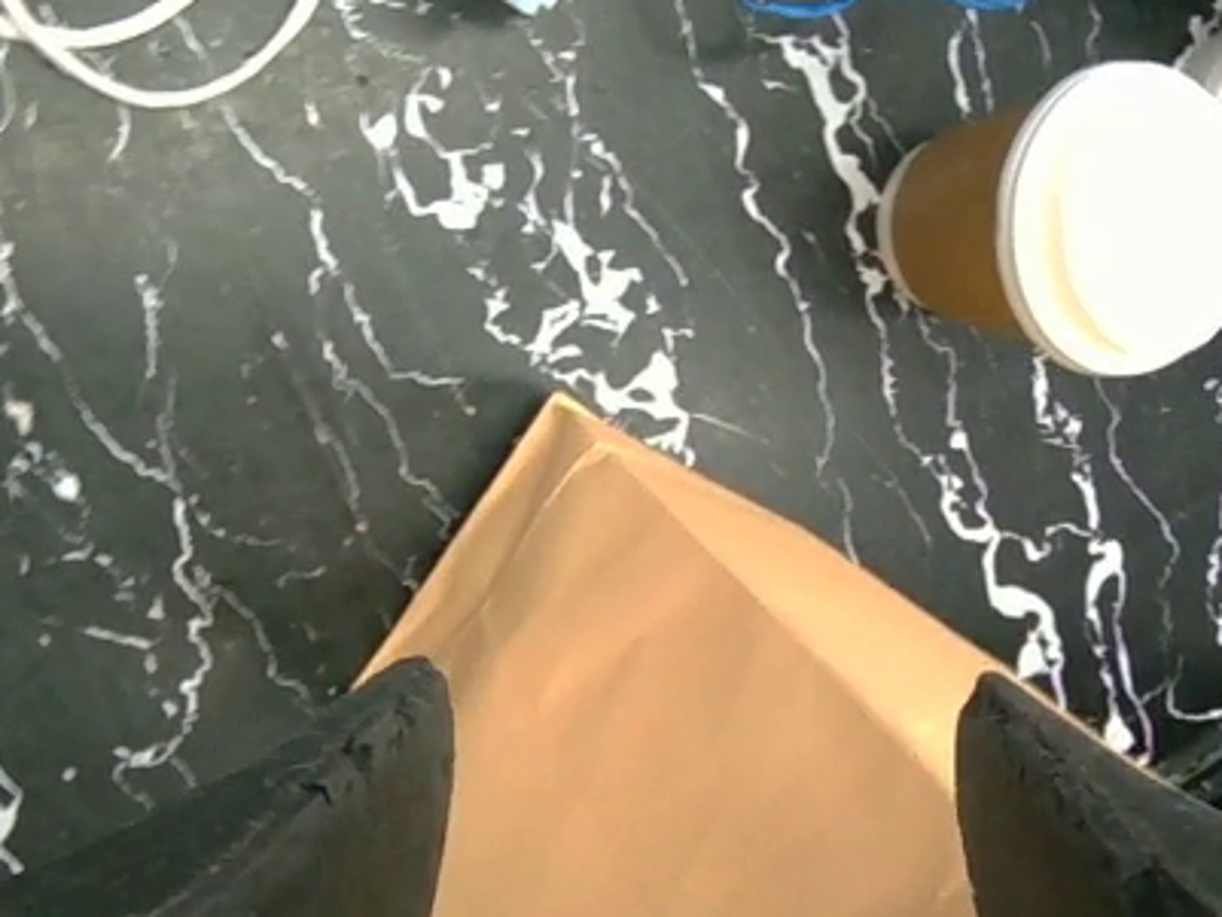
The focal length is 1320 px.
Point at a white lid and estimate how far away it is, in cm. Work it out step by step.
Pixel: (1126, 217)
Opposite edges: (1130, 62), (1130, 373)
Span in pixels = 373 - 62 = 311 px
Actual span ≈ 8.8 cm
Distance from the camera = focal length × actual span / span in pixels = 1320 × 8.8 / 311 = 37.4 cm
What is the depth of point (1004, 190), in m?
0.367
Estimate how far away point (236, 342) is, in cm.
36.8
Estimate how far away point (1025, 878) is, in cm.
11.6
